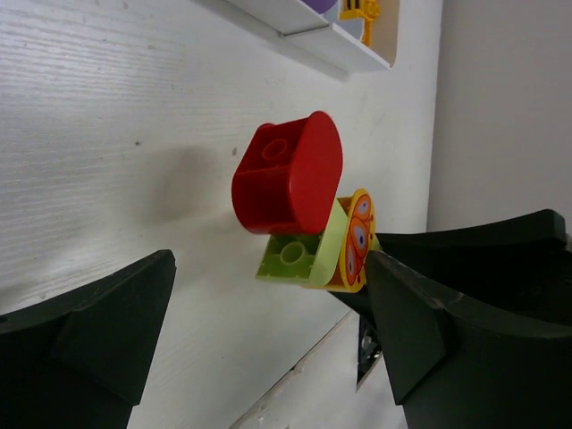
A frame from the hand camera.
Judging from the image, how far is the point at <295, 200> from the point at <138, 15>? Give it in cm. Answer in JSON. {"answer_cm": 12.1}
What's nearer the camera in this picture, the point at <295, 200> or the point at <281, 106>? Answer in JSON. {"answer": "point at <295, 200>"}
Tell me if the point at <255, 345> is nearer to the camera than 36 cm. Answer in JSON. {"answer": true}
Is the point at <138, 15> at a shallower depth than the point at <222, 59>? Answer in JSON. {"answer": true}
